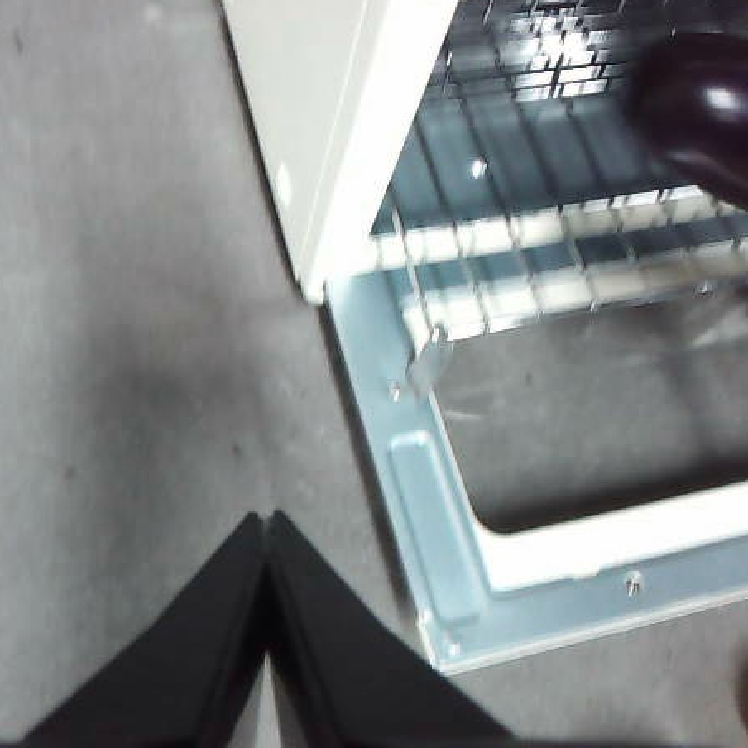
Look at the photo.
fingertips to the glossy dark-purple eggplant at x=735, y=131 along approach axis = 7.4 in
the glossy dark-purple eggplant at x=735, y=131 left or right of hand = Right
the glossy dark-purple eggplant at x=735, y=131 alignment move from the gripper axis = Right 6.9 in; up 1.9 in
